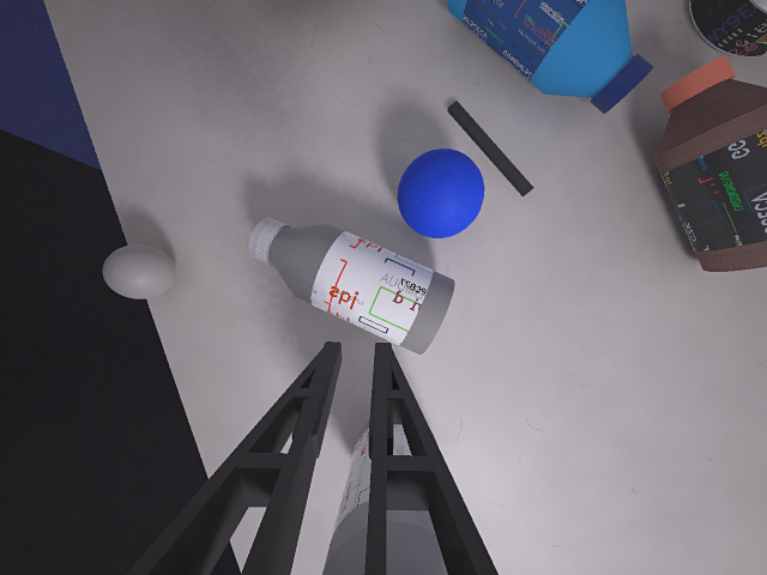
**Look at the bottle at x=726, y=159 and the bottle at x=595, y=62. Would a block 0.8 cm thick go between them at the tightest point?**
yes

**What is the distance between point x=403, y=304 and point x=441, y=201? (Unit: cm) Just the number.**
6.4

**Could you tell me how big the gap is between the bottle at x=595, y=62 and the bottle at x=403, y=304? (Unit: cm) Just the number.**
14.7

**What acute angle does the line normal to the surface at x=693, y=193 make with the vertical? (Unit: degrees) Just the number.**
88

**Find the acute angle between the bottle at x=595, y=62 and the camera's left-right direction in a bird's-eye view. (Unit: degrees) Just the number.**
43

